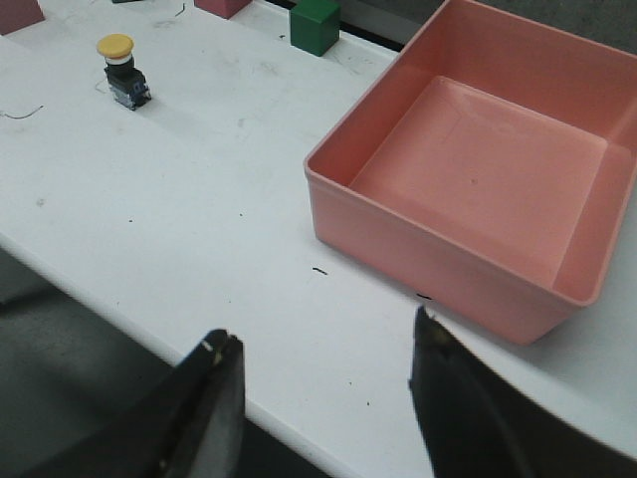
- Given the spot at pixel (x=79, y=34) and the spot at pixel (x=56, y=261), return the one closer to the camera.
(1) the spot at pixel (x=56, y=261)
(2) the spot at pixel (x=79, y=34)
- (1) the spot at pixel (x=56, y=261)
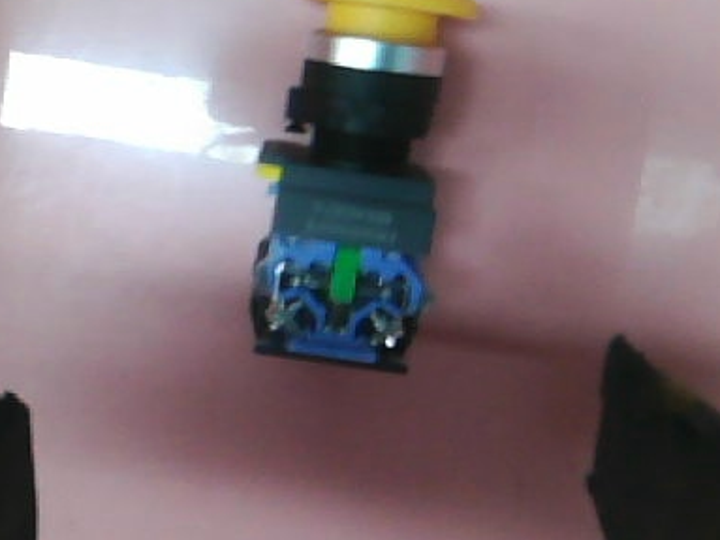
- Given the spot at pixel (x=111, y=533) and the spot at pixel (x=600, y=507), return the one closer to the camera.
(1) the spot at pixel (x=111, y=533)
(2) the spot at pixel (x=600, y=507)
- (2) the spot at pixel (x=600, y=507)
